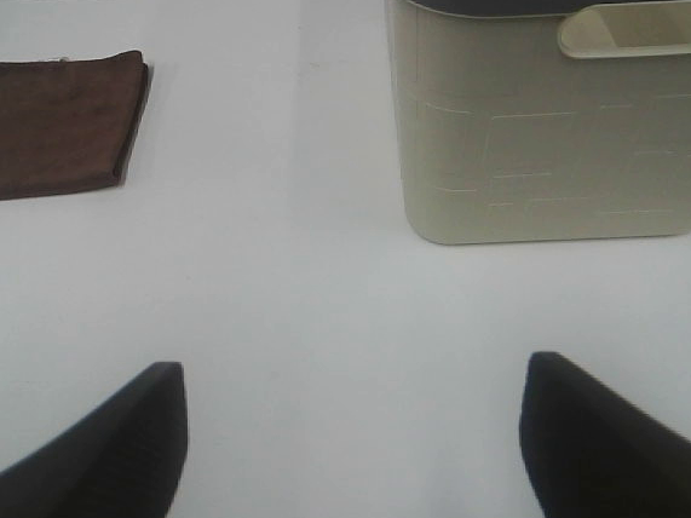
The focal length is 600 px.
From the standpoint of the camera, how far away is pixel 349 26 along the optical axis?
61.6 centimetres

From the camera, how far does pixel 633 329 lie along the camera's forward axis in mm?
385

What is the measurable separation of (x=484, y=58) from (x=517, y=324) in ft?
0.579

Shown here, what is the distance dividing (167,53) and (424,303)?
0.379 m

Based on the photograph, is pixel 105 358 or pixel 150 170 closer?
pixel 105 358

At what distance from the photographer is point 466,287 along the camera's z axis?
16.21 inches

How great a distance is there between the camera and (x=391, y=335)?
0.392m

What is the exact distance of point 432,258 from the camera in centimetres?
42.8

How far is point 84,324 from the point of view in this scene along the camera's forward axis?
1.340 ft

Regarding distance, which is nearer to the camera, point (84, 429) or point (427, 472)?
point (84, 429)

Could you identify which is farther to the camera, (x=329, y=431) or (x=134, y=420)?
(x=329, y=431)

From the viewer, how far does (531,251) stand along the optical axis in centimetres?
42.8

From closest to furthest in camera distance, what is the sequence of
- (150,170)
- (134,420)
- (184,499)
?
(134,420) → (184,499) → (150,170)

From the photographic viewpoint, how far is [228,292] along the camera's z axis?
419mm

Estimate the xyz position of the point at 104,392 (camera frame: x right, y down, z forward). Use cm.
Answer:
(-14.8, 8.2, 37.7)

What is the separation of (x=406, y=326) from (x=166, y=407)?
0.978 feet

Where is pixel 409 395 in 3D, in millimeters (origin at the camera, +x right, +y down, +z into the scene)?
(39, 82, 366)

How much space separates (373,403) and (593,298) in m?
0.163

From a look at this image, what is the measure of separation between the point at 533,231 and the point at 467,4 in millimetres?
190

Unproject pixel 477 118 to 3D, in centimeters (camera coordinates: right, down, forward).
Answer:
(7.2, -7.7, 32.8)

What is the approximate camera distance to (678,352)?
1.227ft

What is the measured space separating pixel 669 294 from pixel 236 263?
29.3 centimetres

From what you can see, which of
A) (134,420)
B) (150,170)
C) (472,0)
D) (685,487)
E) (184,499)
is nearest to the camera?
(685,487)
